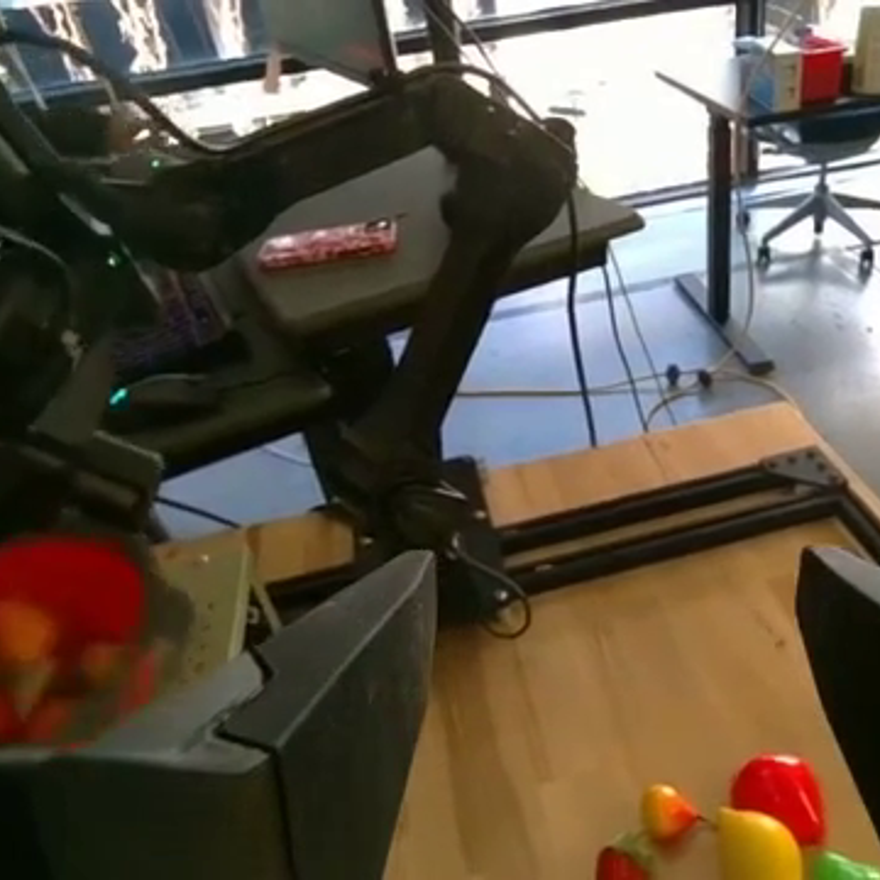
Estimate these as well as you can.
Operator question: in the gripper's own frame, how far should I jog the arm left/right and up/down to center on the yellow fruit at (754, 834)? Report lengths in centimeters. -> Right 10.3 centimeters, down 31.4 centimeters
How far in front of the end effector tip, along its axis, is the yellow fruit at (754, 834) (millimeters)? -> Around 247 millimeters
